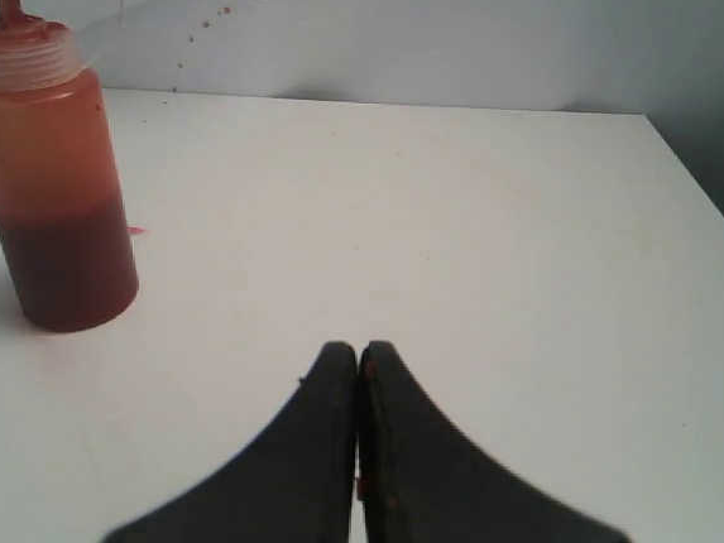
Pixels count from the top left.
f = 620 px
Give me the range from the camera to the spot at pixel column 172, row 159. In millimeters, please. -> Roughly 580mm.
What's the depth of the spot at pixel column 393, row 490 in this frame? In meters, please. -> 0.068m from the camera.
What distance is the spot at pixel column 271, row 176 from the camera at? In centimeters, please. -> 56.1cm.
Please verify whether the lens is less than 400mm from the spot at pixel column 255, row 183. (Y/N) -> N
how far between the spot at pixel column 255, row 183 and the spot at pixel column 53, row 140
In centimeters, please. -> I get 24.3cm.
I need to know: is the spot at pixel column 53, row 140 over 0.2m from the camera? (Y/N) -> Y
